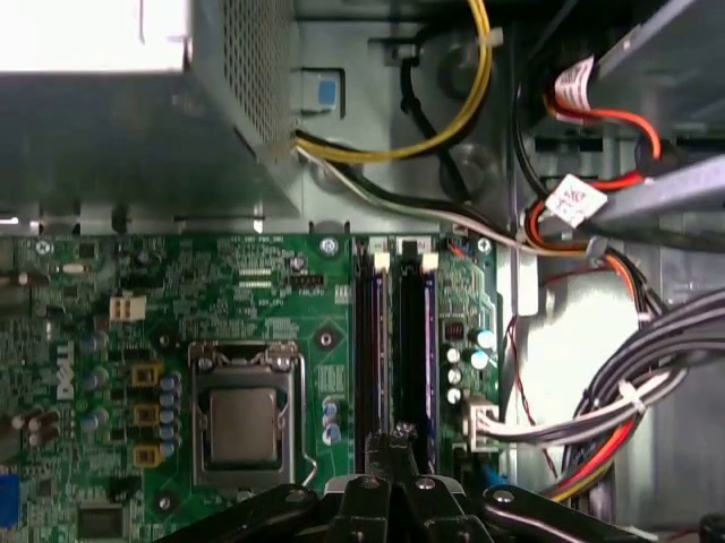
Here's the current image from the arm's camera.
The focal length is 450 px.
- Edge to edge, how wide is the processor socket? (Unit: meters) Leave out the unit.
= 0.030
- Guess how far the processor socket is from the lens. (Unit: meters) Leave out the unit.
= 0.201
